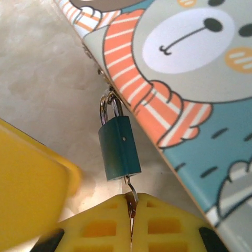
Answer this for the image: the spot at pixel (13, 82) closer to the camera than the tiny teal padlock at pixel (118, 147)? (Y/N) N
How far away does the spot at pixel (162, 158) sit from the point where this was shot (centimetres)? About 11.7 centimetres
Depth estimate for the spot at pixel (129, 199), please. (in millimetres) About 84 millimetres
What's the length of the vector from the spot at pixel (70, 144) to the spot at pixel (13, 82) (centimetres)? About 10.3 centimetres
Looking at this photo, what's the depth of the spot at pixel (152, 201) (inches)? About 3.2 inches
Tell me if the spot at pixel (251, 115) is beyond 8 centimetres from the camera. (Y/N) N
